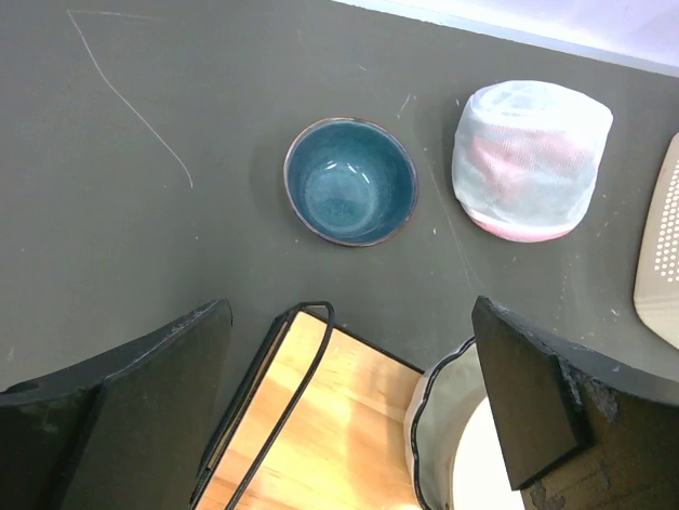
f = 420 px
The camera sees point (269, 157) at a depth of 0.482m.
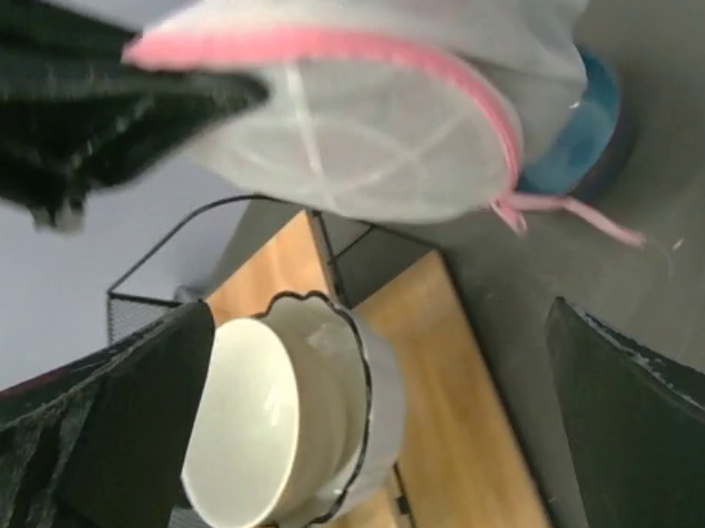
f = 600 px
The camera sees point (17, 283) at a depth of 0.789m.
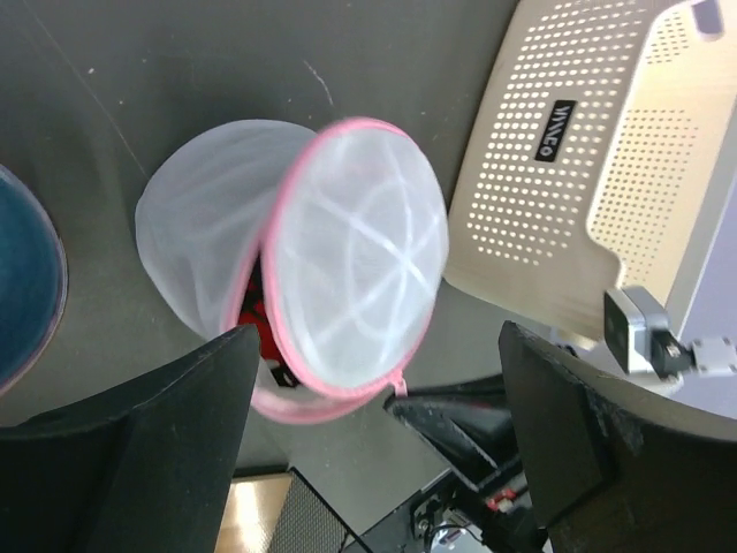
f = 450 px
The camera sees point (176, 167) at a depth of 0.281m.
